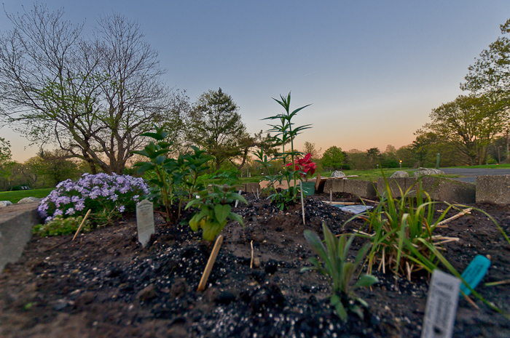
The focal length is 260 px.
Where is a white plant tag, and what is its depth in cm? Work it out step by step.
Position in the image: (145, 222)
Endpoints: (144, 246), (145, 199)
Size in the image = sqrt((145 - 144)**2 + (246 - 199)**2) = 47 px
Actual size ~ 12.0 cm
Depth = focal length * actual size / size in the image = 260 * 12.0 / 47 = 66.4 cm
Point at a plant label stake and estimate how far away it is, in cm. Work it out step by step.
Position in the image: (210, 263)
Endpoints: (199, 290), (221, 235)
Size in the image = sqrt((221 - 199)**2 + (290 - 235)**2) = 59 px
Actual size ~ 10.8 cm
Depth = focal length * actual size / size in the image = 260 * 10.8 / 59 = 47.6 cm
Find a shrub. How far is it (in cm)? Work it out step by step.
Position in the image: (93, 198)
Endpoints: (38, 208), (147, 189)
Size in the image = sqrt((147 - 38)**2 + (208 - 189)**2) = 111 px
Actual size ~ 40.0 cm
Depth = focal length * actual size / size in the image = 260 * 40.0 / 111 = 93.7 cm
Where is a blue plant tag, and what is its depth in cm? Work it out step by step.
Position in the image: (475, 272)
Endpoints: (463, 291), (484, 256)
Size in the image = sqrt((484 - 463)**2 + (291 - 256)**2) = 41 px
Actual size ~ 5.9 cm
Depth = focal length * actual size / size in the image = 260 * 5.9 / 41 = 37.4 cm
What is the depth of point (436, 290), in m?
0.284
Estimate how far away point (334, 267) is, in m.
0.401
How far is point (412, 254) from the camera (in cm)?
50.2
